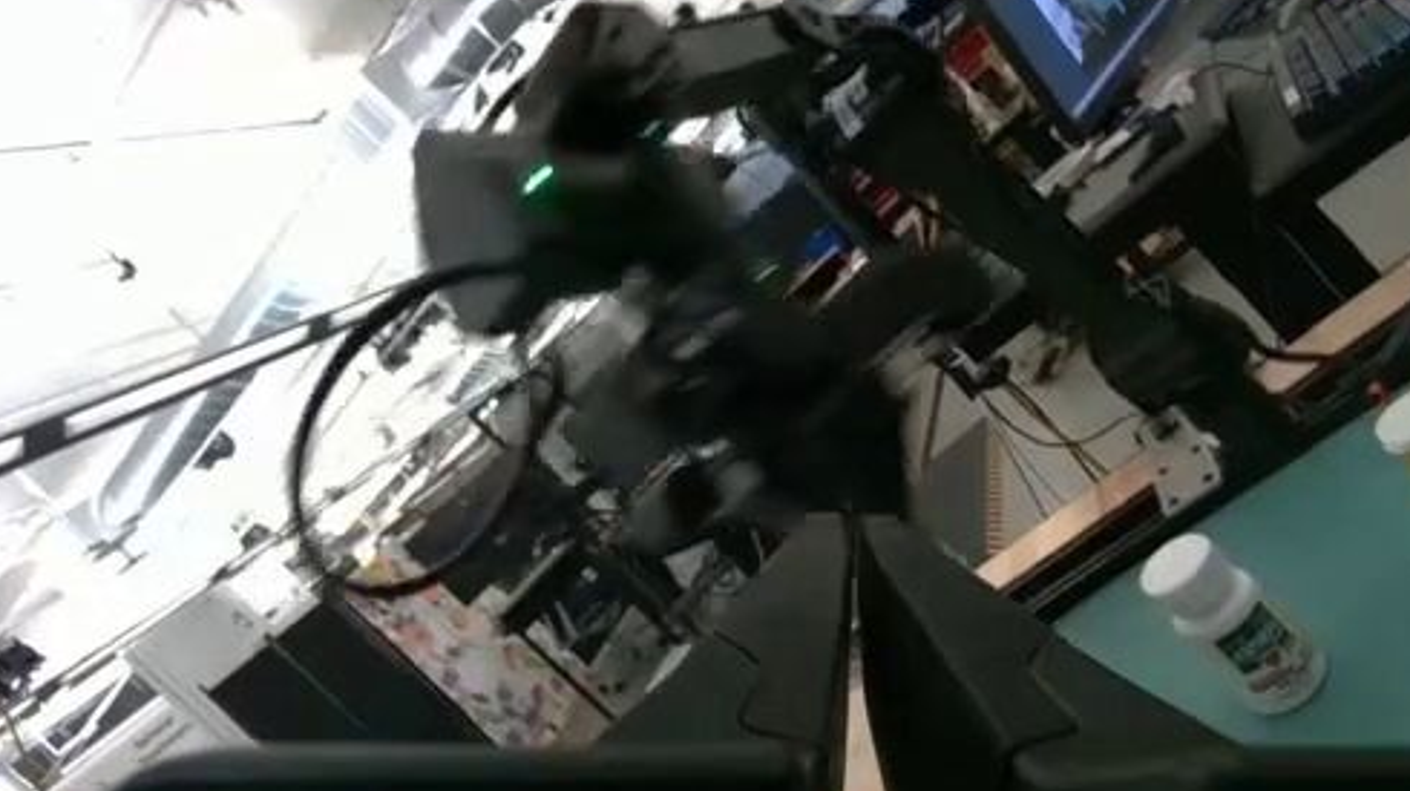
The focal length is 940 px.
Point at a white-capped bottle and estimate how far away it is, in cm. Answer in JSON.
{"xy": [1210, 596], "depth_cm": 47.8}
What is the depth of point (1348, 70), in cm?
92.7
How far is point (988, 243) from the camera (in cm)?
62.2
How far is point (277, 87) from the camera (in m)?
3.38
